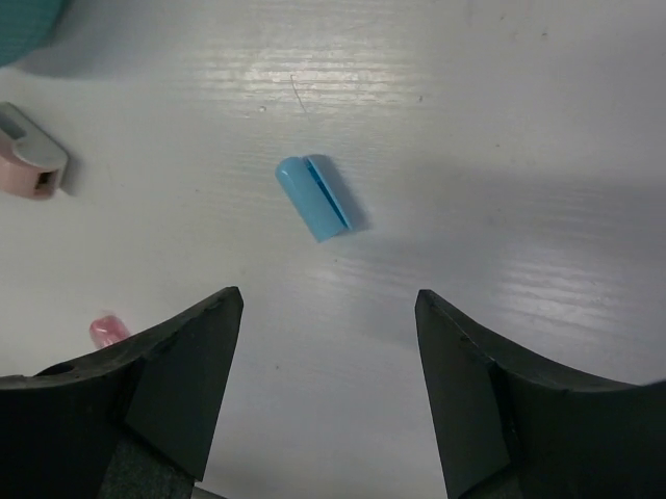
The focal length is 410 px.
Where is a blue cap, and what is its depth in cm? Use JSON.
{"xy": [315, 198], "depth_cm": 17.9}
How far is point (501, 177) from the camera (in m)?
0.17
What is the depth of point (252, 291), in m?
0.23
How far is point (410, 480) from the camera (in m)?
0.24
